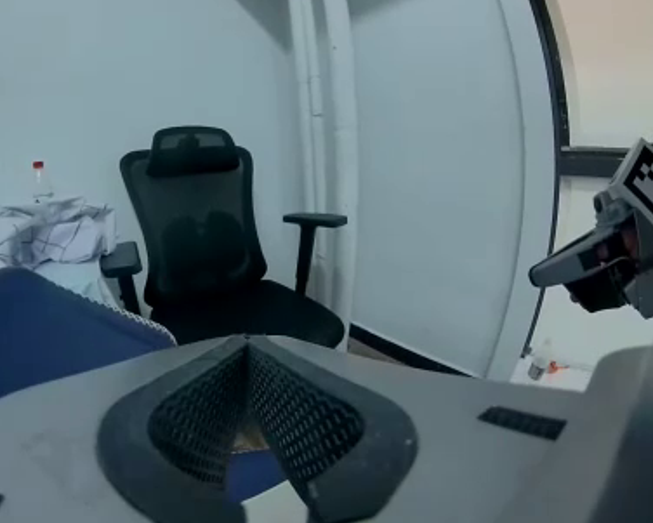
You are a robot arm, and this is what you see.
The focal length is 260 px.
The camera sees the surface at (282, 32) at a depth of 1086 millimetres.
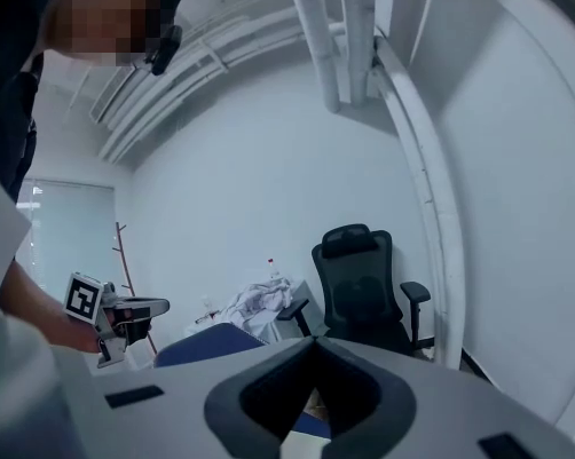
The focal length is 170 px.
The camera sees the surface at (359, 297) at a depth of 925 millimetres.
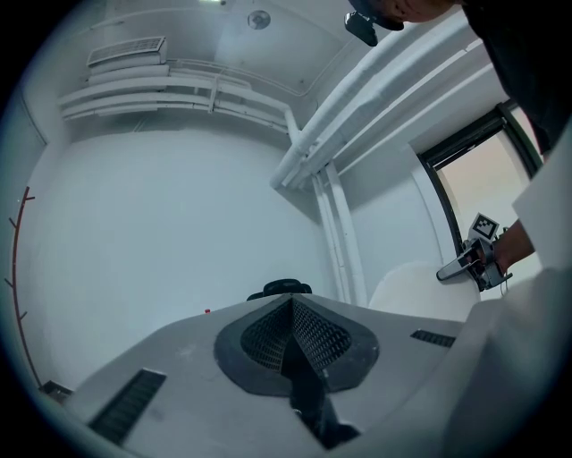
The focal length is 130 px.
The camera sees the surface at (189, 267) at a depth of 780 millimetres.
